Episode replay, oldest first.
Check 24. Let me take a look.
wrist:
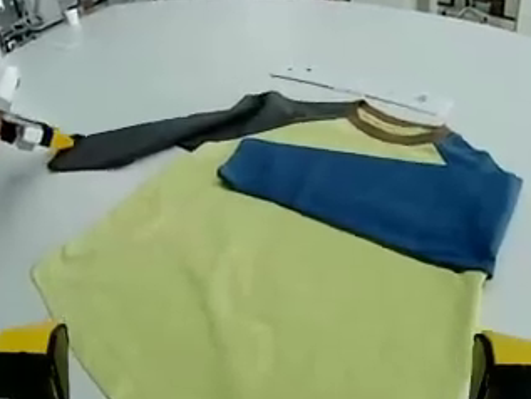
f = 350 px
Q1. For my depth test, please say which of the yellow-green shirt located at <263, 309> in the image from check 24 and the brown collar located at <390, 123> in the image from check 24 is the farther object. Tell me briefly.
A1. The brown collar, it's more distant.

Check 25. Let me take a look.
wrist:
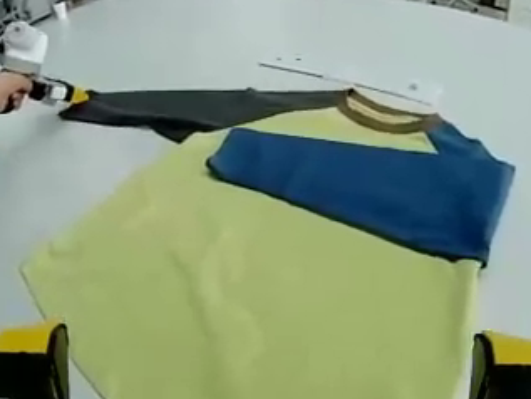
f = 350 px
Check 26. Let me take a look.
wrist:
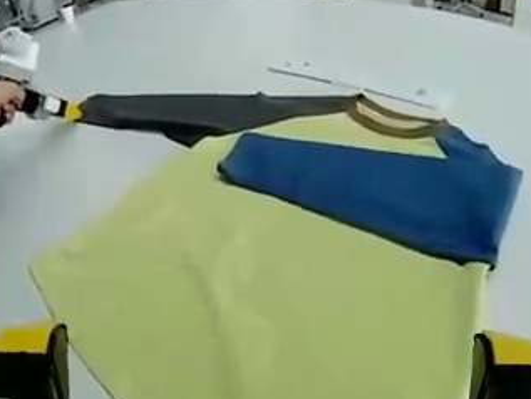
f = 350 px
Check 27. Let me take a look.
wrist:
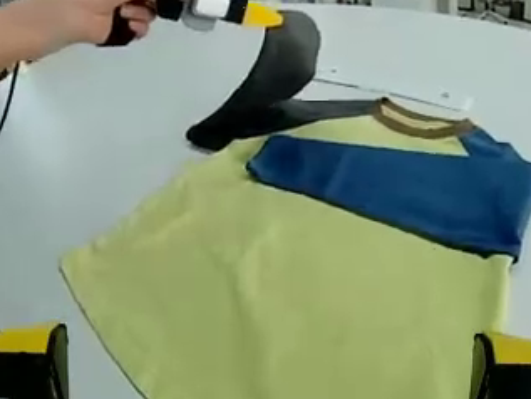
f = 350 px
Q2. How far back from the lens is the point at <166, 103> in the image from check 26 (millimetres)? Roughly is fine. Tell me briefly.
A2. About 513 millimeters from the camera.

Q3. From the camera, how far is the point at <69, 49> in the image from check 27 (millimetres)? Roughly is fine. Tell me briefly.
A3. 1378 millimeters or so.

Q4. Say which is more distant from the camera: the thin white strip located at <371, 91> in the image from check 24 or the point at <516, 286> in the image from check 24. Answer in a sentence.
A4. The farther one is the thin white strip located at <371, 91> in the image from check 24.

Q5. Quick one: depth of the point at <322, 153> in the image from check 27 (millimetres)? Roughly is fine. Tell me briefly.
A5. Maybe 377 millimeters.

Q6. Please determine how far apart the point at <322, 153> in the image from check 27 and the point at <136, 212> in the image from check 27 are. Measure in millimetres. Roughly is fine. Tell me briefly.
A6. I'd say 211 millimeters.

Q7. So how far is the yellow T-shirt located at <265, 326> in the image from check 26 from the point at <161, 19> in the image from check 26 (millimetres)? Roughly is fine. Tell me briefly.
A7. 1075 millimeters

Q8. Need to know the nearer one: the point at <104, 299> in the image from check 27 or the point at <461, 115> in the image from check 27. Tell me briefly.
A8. Closer: the point at <104, 299> in the image from check 27

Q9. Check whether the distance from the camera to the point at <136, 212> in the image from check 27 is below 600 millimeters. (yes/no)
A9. Yes

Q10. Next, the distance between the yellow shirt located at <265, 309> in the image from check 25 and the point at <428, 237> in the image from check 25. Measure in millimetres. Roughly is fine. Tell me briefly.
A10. My estimate is 144 millimeters.

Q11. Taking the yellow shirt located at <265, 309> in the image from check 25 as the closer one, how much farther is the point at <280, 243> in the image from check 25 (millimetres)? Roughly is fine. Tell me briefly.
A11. My estimate is 41 millimeters.

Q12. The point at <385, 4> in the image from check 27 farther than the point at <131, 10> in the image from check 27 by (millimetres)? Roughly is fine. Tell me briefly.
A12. The gap is 1712 millimeters.

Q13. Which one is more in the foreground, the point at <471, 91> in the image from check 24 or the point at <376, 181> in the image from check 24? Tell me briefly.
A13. Closer: the point at <376, 181> in the image from check 24

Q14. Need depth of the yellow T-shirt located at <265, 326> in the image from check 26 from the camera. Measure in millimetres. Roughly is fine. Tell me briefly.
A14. The depth is 242 millimeters.

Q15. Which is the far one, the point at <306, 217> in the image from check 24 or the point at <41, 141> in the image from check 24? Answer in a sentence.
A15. The more distant is the point at <41, 141> in the image from check 24.

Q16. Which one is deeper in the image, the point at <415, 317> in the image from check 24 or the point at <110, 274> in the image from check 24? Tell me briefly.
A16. Probably the point at <110, 274> in the image from check 24.

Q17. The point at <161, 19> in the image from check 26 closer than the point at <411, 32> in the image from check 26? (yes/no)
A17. No

